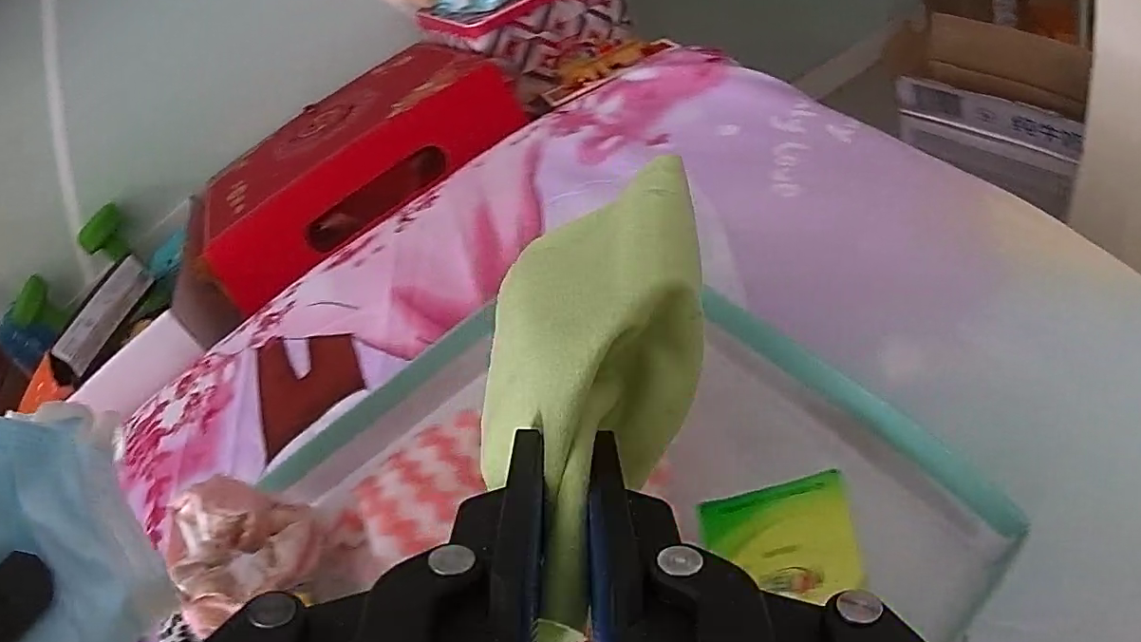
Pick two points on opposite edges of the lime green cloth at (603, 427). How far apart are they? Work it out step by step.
Actual size ≈ 4.4 cm
Endpoints: (482, 413), (676, 436)
Apparent size = √((676 − 482)² + (436 − 413)²) = 195 px
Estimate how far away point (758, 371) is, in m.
0.221
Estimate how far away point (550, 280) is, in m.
0.133
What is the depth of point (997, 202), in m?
0.239
